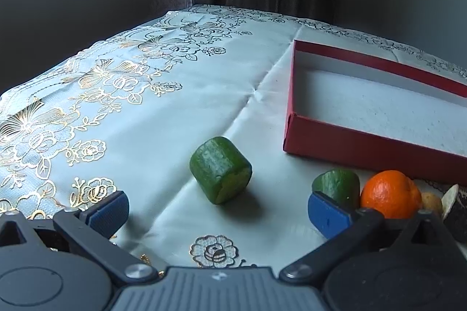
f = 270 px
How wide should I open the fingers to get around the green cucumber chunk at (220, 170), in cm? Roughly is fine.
About 3 cm across.
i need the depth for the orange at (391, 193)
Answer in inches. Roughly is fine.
Estimated at 5 in.
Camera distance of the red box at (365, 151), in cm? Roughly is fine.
The red box at (365, 151) sits about 18 cm away.
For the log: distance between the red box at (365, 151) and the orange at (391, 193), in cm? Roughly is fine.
~5 cm
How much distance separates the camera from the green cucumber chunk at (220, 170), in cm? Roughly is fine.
Close to 15 cm.
